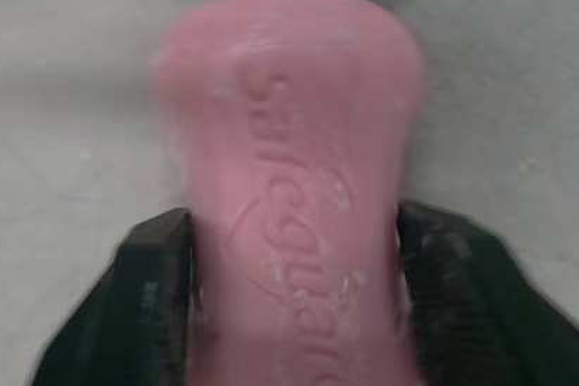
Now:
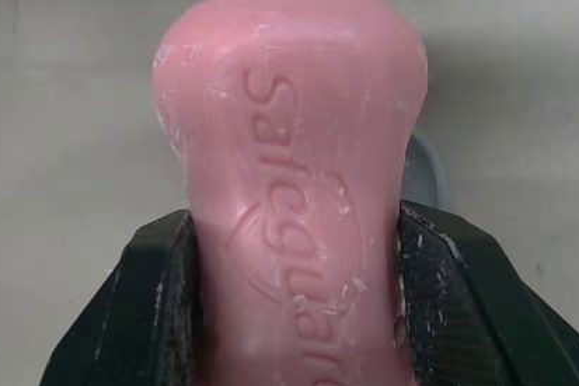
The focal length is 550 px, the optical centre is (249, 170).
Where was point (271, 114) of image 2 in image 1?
moved
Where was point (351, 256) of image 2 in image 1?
moved
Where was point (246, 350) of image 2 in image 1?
moved
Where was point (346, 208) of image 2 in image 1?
moved
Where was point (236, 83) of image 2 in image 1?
moved
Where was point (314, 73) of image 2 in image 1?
moved
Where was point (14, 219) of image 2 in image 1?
out of view
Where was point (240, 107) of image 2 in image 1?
moved
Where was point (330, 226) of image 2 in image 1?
moved
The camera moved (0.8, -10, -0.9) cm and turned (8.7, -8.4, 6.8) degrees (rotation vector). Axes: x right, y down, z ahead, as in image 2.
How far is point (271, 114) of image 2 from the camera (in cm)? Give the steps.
In image 1: it moved, so can't triangulate
Depth ~ 7.9 cm
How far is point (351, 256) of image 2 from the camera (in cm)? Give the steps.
In image 1: it moved, so can't triangulate
Depth ~ 8.3 cm
